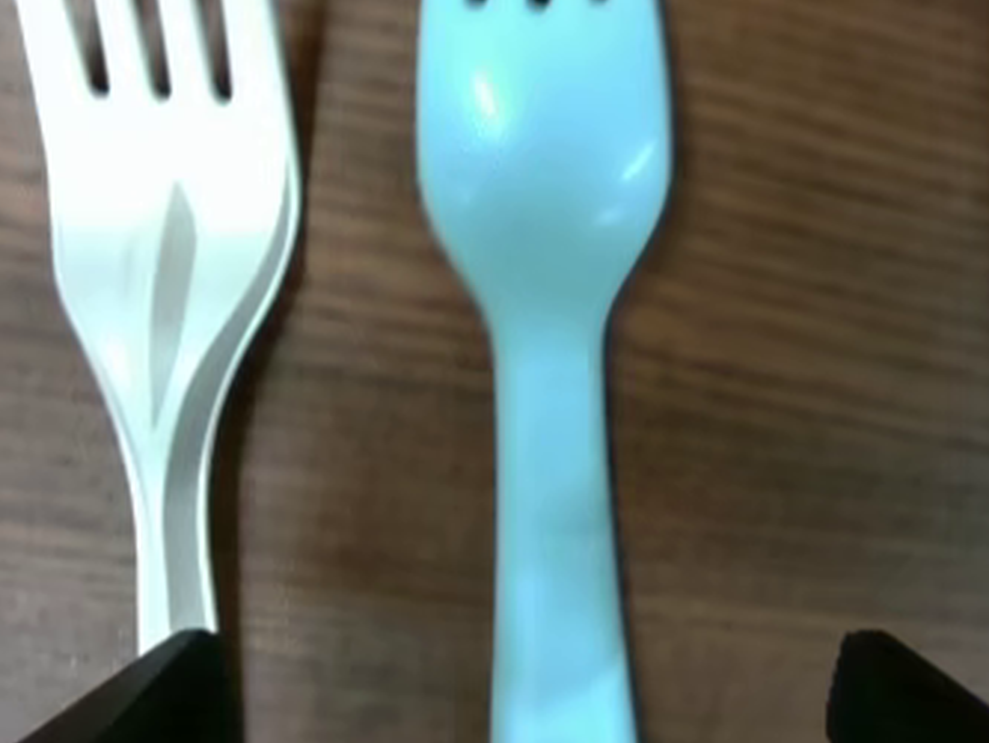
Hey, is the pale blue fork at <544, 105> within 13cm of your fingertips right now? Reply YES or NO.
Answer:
YES
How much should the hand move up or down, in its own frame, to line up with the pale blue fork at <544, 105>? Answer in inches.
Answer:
up 2.0
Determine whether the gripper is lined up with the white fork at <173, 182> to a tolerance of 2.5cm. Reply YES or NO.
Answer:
NO
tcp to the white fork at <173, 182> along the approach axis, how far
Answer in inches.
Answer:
1.1
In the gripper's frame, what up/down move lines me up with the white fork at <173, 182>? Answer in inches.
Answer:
up 1.7
